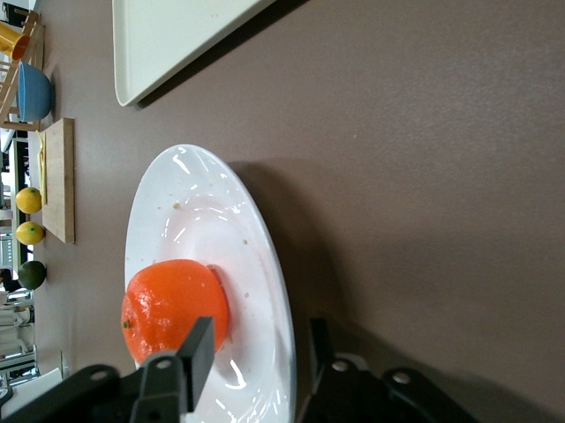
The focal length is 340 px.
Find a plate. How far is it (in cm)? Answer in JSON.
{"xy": [195, 211], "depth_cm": 25.5}
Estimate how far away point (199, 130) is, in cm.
27.3
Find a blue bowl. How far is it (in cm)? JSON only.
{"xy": [33, 84], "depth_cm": 76.0}
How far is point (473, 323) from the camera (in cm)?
12.4
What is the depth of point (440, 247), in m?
0.13
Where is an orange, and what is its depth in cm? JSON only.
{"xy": [169, 293], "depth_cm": 20.7}
